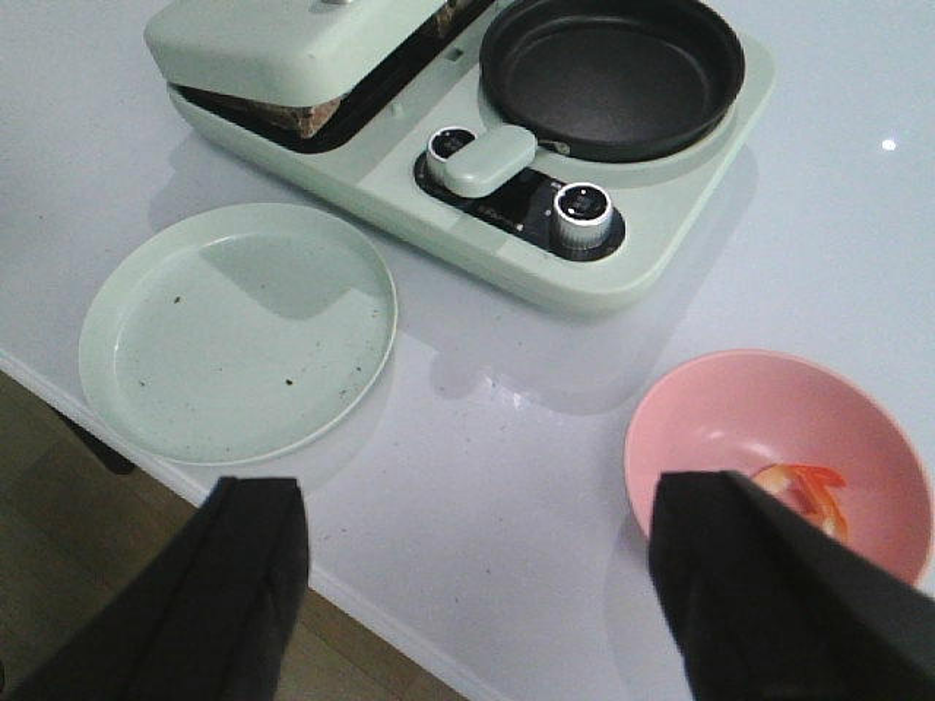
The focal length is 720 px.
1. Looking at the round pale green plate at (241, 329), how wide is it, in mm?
183 mm
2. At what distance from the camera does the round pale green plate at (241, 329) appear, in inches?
17.4 in
